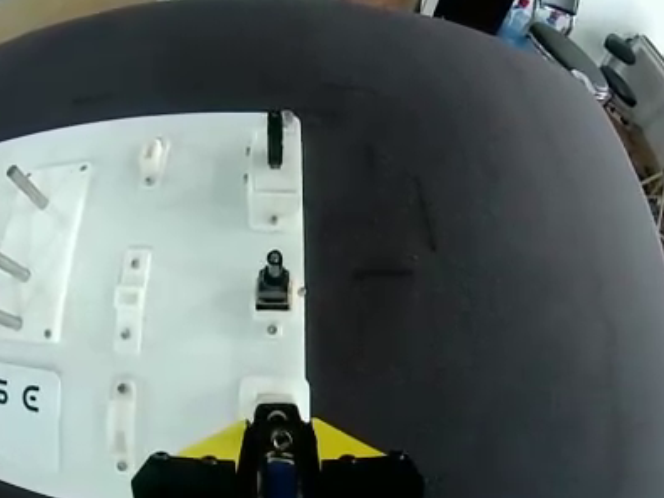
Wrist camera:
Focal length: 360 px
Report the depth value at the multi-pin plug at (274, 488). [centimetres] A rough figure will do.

9

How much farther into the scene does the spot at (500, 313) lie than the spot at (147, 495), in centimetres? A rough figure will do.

16

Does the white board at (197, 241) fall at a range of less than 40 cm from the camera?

Yes.

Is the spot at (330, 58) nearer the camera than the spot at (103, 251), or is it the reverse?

spot at (103, 251)

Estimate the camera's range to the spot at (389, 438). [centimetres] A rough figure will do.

17

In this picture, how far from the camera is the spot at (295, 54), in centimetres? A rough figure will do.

28

